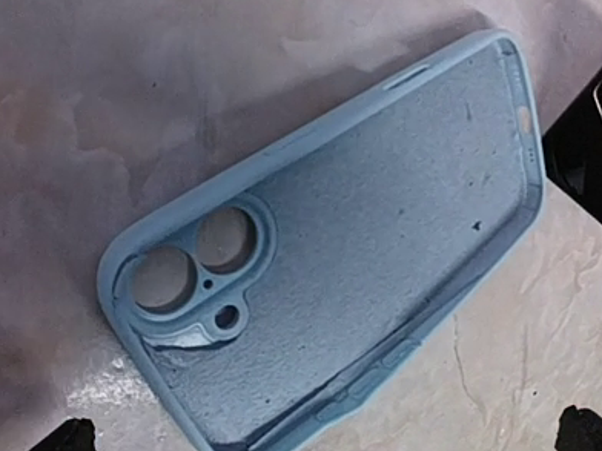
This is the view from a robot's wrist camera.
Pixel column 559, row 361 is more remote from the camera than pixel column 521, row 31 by 61 millimetres.
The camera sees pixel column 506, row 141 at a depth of 184 millimetres.
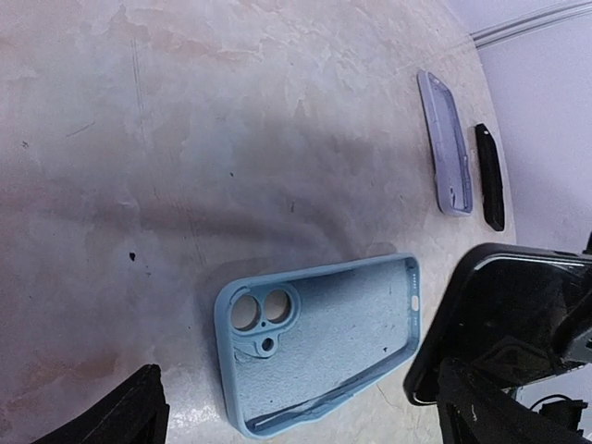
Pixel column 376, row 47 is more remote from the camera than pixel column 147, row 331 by 142 millimetres.
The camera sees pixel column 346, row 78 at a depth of 214 millimetres.
